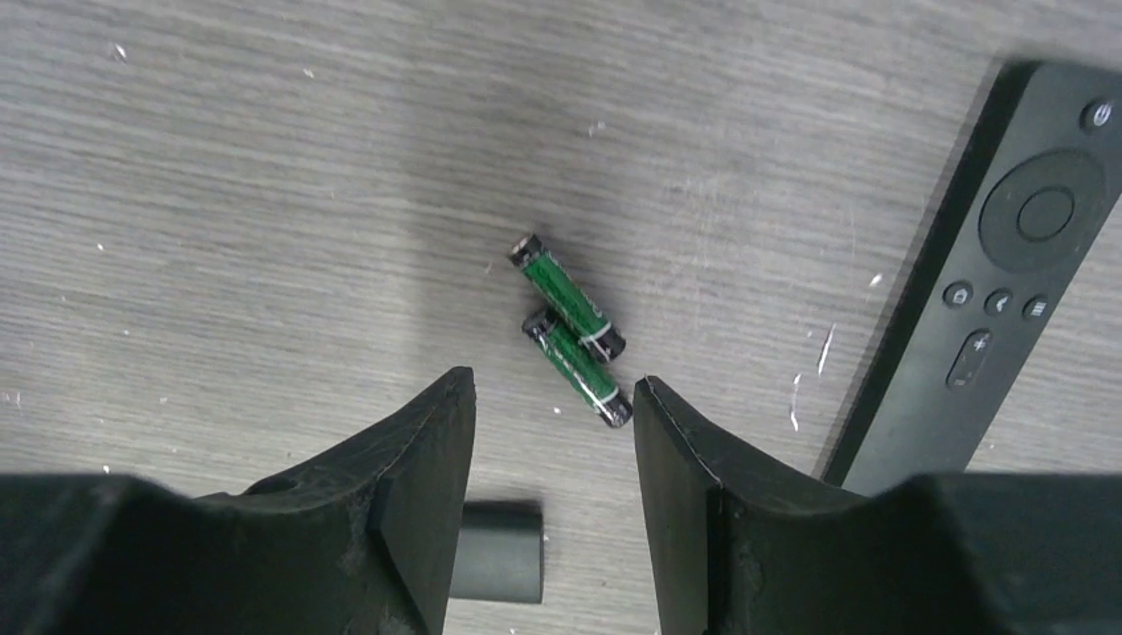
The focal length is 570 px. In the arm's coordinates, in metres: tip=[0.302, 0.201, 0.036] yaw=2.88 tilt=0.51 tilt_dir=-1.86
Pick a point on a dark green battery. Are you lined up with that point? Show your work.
Dark green battery: at (582, 316)
Where the gripper would land: (552, 355)
Gap right in the image ≈ 0.008 m
Gap up in the image ≈ 0.013 m
Image right, in the arm's axes = (cos(yaw), sin(yaw)) = (cos(2.88), sin(2.88)) = (-0.966, 0.259)
Image up, in the arm's axes = (-sin(yaw), cos(yaw)) = (-0.259, -0.966)
Move = gap right · image right + gap up · image up = 0.008 · (-0.966, 0.259) + 0.013 · (-0.259, -0.966) = (-0.011, -0.010) m
New position = tip + move = (0.302, 0.201) + (-0.011, -0.010) = (0.291, 0.191) m
Length of the move = √((-0.011)² + (-0.010)²) = 0.015 m
Lined up (within 0.02 m)? 0.015 < 0.02, so yes
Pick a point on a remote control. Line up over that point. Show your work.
Remote control: at (1030, 199)
Where the gripper would land: (552, 355)
Gap right in the image ≈ 0.123 m
Gap up in the image ≈ 0.047 m
Image right, in the arm's axes = (cos(yaw), sin(yaw)) = (cos(2.88), sin(2.88)) = (-0.966, 0.259)
Image up, in the arm's axes = (-sin(yaw), cos(yaw)) = (-0.259, -0.966)
Move = gap right · image right + gap up · image up = 0.123 · (-0.966, 0.259) + 0.047 · (-0.259, -0.966) = (-0.131, -0.014) m
New position = tip + move = (0.302, 0.201) + (-0.131, -0.014) = (0.171, 0.187) m
Length of the move = √((-0.131)² + (-0.014)²) = 0.132 m
Lined up already (within 0.02 m)? 0.132 ≥ 0.02, so no
